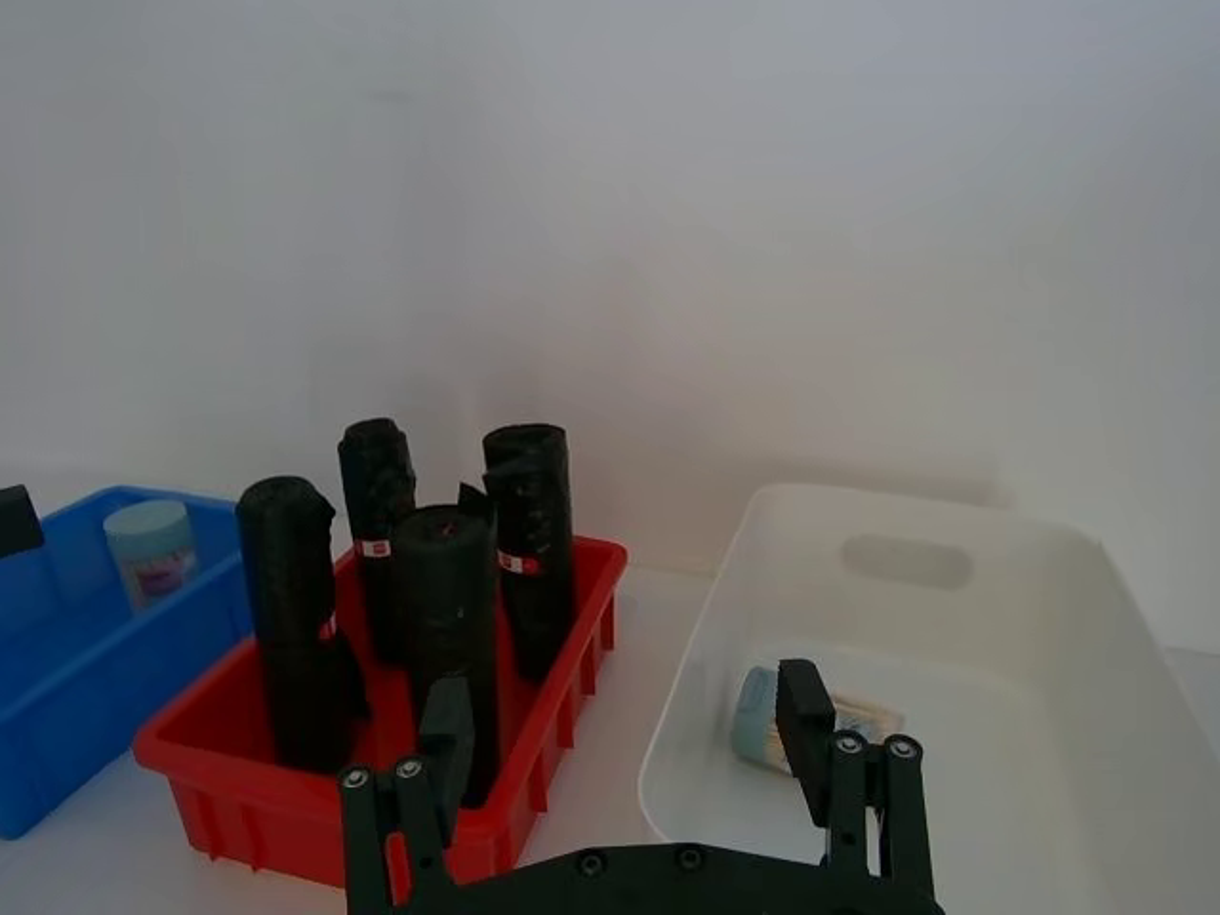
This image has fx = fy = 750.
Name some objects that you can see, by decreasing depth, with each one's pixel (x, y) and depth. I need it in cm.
small jar with blue lid: [151, 544], 49.3 cm
black plastic bag roll: [374, 456], 43.4 cm
black plastic bag roll: [527, 483], 41.6 cm
white plastic bin: [1068, 769], 39.4 cm
blue plastic bin: [81, 673], 38.3 cm
black plastic bag roll: [311, 677], 37.8 cm
red plastic basket: [212, 744], 36.7 cm
black plastic bag roll: [443, 557], 31.3 cm

